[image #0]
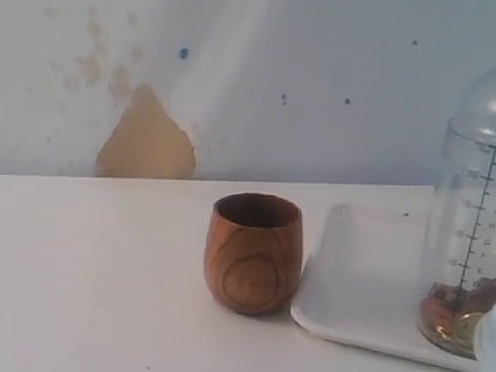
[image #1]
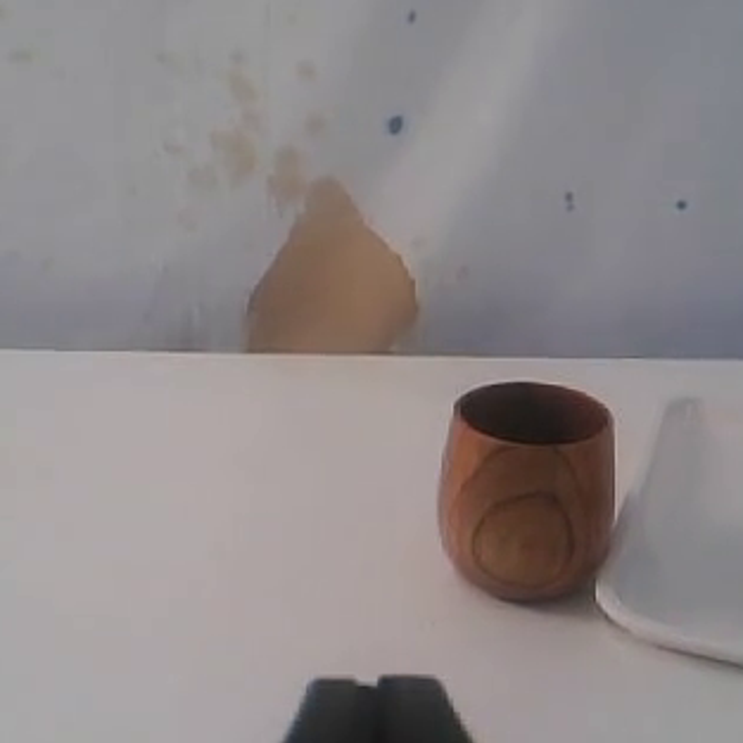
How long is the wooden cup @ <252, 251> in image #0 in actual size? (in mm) 87 mm.
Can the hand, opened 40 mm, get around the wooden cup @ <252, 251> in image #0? No.
